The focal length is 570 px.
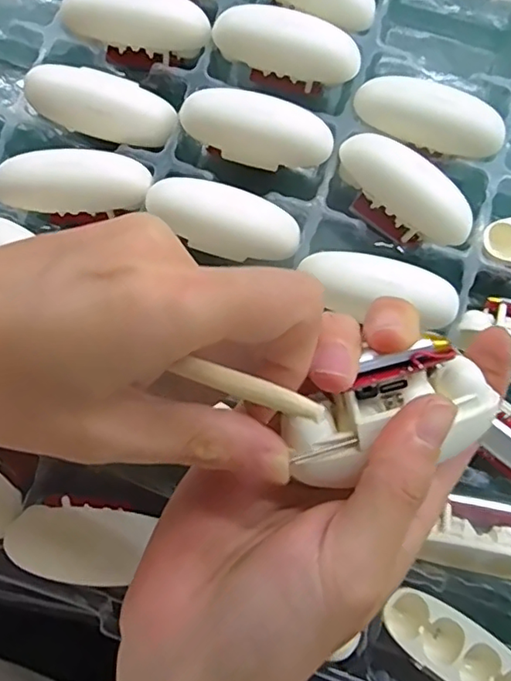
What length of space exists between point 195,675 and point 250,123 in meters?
0.201

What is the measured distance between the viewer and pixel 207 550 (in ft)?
0.546

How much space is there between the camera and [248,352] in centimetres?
14.0

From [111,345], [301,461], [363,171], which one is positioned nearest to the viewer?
[111,345]

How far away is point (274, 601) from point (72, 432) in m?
0.064

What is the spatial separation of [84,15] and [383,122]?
0.144m

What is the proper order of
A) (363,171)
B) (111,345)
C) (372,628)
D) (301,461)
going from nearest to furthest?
1. (111,345)
2. (301,461)
3. (372,628)
4. (363,171)

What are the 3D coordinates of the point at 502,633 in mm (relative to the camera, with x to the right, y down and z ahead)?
(105, 124, 247)

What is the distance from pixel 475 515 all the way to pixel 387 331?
12.7 centimetres

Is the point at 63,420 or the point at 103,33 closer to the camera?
the point at 63,420

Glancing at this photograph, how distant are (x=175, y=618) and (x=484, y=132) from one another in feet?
0.741

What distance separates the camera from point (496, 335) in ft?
0.563

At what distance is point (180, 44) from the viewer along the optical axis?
0.264m

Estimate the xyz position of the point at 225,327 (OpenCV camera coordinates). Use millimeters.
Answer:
(-7, -3, 134)

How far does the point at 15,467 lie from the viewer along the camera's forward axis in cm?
24.5

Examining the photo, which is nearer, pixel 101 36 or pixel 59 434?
pixel 59 434

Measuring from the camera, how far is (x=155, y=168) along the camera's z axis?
0.816 ft

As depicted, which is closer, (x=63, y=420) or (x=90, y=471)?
(x=63, y=420)

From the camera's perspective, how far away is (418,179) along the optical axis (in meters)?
0.243

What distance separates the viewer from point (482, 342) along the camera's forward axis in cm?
17.3

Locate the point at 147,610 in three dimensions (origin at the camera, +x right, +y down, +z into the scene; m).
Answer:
(-0.030, 0.076, 0.165)

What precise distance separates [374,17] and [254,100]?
80 millimetres

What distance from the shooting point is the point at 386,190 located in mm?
248
